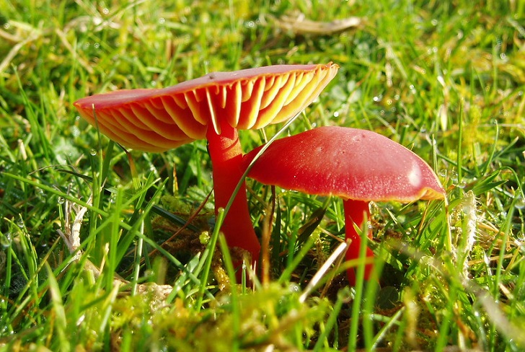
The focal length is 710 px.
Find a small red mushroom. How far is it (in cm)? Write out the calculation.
Pixel: (210, 123)
Edges: (83, 117), (334, 76)
Apparent span = √((334 - 83)² + (117 - 76)²) = 254 px
Real span ≈ 4.2 cm
Distance from the camera = focal length × real span / apparent span = 710 × 4.2 / 254 = 11.7 cm
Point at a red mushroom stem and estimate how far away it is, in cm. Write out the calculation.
Pixel: (228, 185)
Edges: (222, 123), (252, 263)
Apparent span = √((252 - 222)² + (263 - 123)²) = 143 px
Real span ≈ 2.5 cm
Distance from the camera = focal length × real span / apparent span = 710 × 2.5 / 143 = 12.4 cm
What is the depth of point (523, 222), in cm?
13.6
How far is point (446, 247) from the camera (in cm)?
11.5
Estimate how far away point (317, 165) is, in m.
0.107
